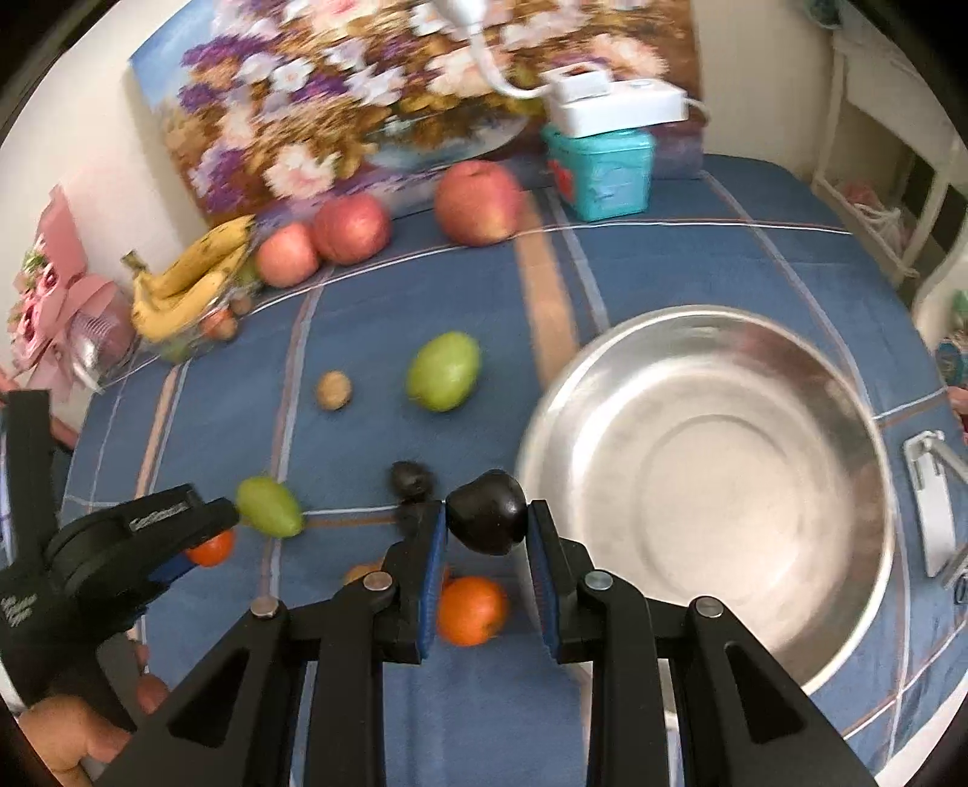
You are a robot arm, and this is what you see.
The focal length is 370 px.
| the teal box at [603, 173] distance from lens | 24.0 centimetres. |
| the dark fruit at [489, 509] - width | 2.6 centimetres. |
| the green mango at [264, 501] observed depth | 19.4 centimetres. |
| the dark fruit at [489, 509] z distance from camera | 11.1 centimetres. |
